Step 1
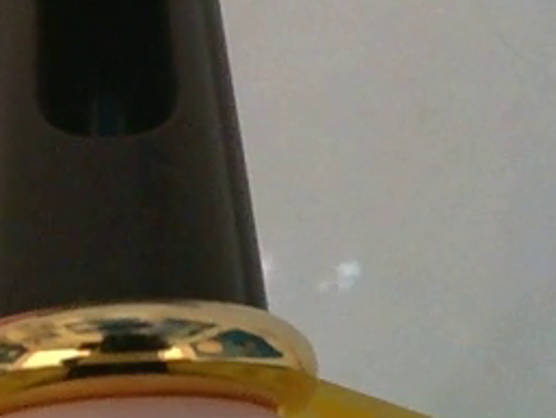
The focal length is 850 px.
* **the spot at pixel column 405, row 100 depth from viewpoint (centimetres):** 23
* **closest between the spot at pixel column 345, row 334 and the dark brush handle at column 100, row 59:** dark brush handle at column 100, row 59
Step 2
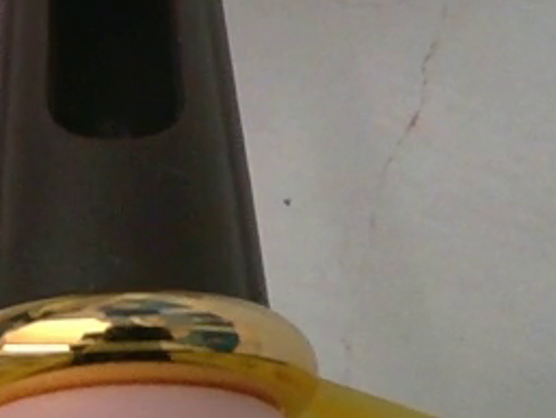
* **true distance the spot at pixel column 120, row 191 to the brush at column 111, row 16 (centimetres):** 2
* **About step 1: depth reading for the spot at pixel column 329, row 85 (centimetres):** 23
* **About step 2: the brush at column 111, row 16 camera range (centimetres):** 8
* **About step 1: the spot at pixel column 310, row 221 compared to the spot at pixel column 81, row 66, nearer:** spot at pixel column 81, row 66
